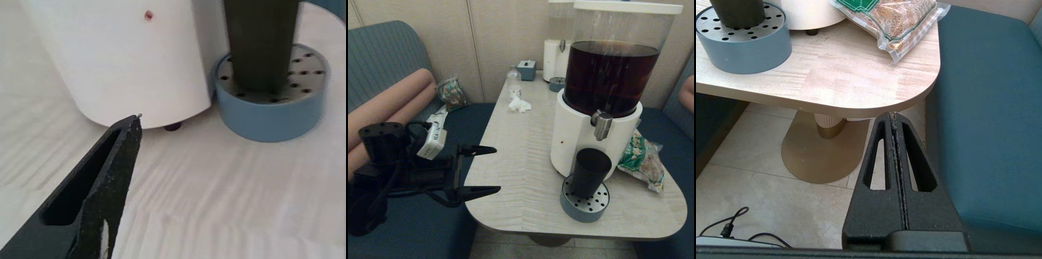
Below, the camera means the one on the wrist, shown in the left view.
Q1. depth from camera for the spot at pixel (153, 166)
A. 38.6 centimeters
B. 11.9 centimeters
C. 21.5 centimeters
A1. A

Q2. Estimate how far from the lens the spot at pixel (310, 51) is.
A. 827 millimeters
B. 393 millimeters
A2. B

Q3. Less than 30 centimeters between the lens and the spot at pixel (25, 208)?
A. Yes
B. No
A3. B

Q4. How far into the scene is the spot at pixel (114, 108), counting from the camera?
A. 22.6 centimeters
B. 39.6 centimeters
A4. B

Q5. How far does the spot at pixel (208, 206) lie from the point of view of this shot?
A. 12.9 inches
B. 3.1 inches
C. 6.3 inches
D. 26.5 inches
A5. A

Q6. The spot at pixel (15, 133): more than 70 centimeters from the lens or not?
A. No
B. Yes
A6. A

